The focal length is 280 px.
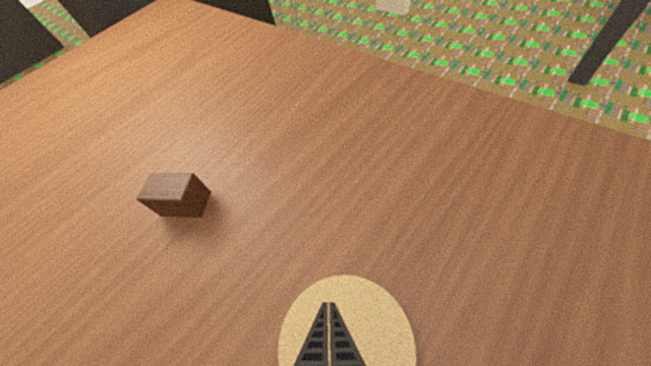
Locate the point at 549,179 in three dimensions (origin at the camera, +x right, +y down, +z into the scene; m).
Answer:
(0.190, -0.003, 0.235)

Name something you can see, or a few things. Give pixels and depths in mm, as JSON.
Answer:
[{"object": "coaster", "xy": [362, 317], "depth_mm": 196}, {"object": "block", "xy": [175, 194], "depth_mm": 241}]

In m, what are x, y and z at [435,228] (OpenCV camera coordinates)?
(0.090, 0.037, 0.227)

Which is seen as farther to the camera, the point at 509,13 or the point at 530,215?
the point at 509,13

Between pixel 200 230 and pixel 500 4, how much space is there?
213.8 centimetres

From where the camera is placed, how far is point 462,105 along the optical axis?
11.60 inches

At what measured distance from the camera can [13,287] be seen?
0.256 m

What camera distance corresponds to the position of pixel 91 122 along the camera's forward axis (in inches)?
14.88

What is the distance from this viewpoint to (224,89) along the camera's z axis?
1.223 ft

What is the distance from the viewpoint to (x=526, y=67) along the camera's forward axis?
1.346 meters

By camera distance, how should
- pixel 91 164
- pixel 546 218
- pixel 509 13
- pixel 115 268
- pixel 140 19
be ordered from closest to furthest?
1. pixel 546 218
2. pixel 115 268
3. pixel 91 164
4. pixel 140 19
5. pixel 509 13

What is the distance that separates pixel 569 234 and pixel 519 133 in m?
0.102

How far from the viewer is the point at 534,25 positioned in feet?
4.946

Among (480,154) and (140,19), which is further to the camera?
(140,19)

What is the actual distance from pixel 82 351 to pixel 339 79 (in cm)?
35.7

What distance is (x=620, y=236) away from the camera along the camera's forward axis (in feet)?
0.666

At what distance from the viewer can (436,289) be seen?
0.664ft

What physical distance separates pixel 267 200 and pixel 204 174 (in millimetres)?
83
